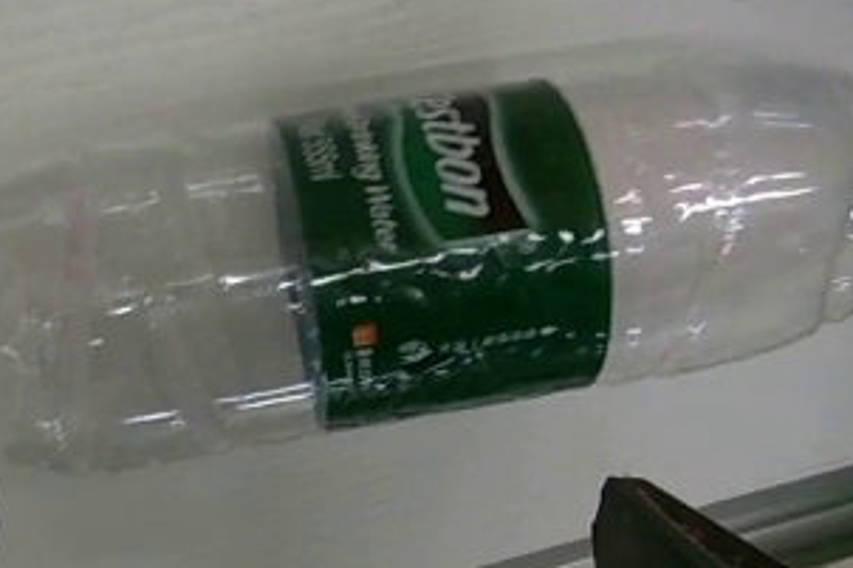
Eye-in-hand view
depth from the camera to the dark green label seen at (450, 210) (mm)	193
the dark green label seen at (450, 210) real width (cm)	5.3
